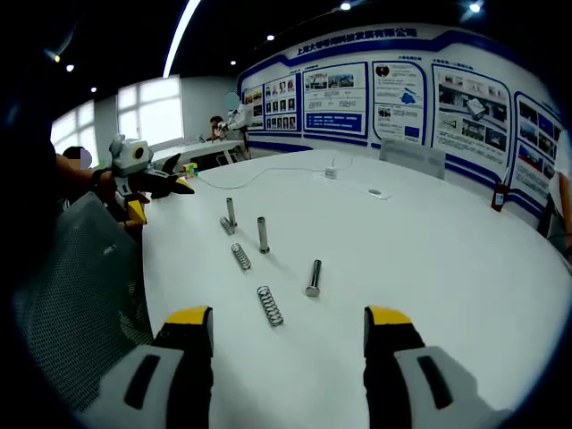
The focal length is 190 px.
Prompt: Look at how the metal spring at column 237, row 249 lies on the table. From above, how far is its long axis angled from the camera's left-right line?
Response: 57 degrees.

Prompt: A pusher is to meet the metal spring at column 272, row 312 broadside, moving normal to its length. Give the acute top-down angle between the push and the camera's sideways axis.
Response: 21 degrees.

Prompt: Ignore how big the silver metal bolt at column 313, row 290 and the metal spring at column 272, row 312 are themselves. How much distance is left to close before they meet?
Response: 40 mm.

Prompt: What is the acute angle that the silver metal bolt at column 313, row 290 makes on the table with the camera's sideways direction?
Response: 79 degrees.

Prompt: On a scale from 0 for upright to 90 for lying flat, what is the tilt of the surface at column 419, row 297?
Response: 90 degrees.

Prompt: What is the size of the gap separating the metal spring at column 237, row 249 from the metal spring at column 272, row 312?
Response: 43 mm.

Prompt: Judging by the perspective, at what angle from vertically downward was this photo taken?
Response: 62 degrees.

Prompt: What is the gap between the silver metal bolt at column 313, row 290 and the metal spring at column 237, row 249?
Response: 88 mm.

